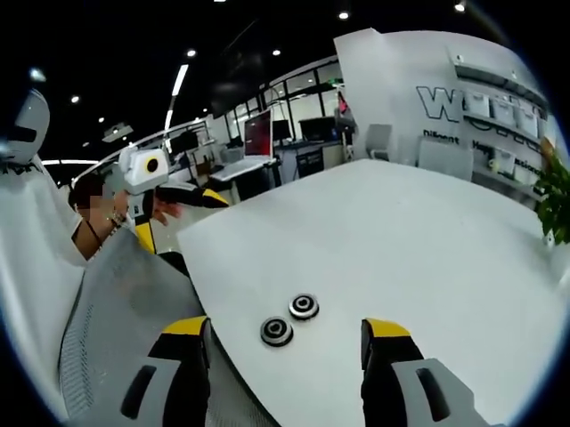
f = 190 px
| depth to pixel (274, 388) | 0.16 m |
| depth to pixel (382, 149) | 1.91 m |
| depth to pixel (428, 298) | 0.22 m |
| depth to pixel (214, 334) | 0.25 m |
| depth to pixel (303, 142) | 2.47 m |
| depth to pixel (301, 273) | 0.34 m |
